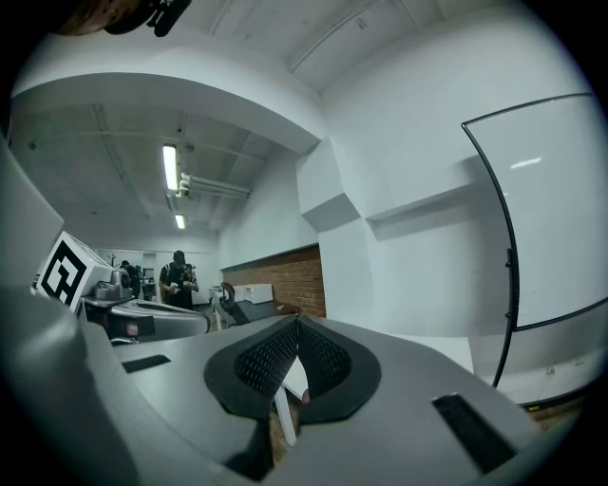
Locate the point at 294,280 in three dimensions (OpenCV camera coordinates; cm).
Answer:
(-8.0, 45.2, 172.2)

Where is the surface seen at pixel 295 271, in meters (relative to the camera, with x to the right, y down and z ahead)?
(-0.056, 0.329, 1.704)

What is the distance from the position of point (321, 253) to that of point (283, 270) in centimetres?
90.9

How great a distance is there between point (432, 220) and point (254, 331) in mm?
1035

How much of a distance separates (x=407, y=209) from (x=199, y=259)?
6253mm

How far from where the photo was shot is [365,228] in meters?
0.87

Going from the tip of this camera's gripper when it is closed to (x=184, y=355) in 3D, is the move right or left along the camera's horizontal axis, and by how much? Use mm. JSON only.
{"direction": "left", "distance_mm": 43}

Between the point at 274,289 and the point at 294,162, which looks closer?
the point at 294,162

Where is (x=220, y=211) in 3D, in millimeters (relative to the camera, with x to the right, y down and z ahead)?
(-2425, -992, 3988)

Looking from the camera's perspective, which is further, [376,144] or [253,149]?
[253,149]

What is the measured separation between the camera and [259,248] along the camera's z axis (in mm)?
2199

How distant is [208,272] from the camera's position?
16.436 ft

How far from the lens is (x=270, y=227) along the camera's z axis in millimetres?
1965

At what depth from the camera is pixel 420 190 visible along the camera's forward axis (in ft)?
2.03

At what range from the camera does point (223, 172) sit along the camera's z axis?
2600 millimetres

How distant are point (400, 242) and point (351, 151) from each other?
76.8 centimetres

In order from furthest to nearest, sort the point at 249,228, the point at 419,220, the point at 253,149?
the point at 249,228 > the point at 253,149 > the point at 419,220

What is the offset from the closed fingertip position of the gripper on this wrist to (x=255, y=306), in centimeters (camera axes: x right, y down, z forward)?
(-60.4, 78.7, 168.5)

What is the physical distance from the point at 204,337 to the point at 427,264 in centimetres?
103.2

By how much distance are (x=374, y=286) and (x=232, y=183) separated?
3.23 m

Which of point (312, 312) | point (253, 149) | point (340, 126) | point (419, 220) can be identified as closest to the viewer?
point (419, 220)

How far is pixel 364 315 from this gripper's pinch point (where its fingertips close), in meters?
0.92

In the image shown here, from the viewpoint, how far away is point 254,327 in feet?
0.27

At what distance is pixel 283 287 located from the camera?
1891 mm

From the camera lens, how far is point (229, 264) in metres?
3.75

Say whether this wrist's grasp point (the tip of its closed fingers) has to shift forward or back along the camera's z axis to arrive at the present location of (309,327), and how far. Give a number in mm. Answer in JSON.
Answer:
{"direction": "back", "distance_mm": 20}

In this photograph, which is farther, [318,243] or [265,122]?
[318,243]
